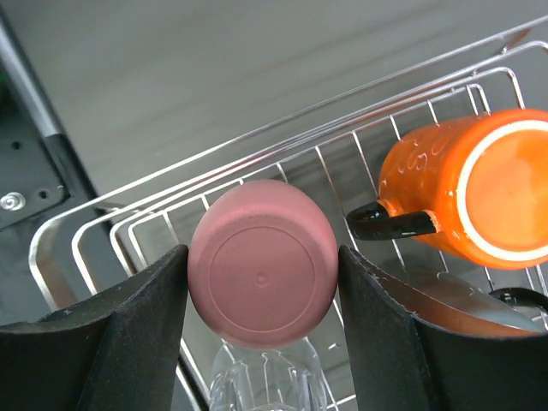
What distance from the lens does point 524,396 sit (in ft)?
0.15

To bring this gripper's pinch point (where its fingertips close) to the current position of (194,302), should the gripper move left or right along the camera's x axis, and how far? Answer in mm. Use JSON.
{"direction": "left", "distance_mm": 25}

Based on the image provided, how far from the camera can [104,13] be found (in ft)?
0.81

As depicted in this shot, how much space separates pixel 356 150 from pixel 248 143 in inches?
3.39

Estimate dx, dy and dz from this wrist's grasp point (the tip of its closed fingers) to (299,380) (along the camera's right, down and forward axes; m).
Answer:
(0.019, 0.085, 0.054)

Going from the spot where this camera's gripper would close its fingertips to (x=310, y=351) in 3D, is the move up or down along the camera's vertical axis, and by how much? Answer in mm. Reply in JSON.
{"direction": "down", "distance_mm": 91}

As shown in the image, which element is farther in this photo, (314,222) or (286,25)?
(286,25)

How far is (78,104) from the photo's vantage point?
25.4 centimetres

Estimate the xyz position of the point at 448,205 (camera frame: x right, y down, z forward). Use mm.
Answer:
(87, -2, 166)

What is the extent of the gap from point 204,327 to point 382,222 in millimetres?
169

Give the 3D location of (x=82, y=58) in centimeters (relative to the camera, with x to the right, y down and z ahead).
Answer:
(-14.4, -11.3, 25.0)

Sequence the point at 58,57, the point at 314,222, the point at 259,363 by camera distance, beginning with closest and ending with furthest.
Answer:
1. the point at 314,222
2. the point at 259,363
3. the point at 58,57

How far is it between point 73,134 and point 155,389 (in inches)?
8.96

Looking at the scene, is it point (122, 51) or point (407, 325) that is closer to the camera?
point (407, 325)

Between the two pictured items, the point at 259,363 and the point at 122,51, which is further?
the point at 122,51

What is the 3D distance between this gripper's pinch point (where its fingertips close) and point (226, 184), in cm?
12.5

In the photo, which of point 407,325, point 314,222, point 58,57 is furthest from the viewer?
point 58,57

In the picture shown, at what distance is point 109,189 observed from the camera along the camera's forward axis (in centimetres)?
26.2

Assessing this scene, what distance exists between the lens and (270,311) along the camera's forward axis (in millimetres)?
118

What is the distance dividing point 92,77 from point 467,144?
0.26 meters

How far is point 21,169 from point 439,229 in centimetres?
28.8

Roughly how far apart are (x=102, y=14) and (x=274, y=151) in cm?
16.3

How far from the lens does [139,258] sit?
0.878 feet

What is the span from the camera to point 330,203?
270 millimetres

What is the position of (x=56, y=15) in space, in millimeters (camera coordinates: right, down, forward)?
(-161, -142, 245)

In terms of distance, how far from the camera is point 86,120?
0.838 feet

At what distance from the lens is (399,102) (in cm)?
26.7
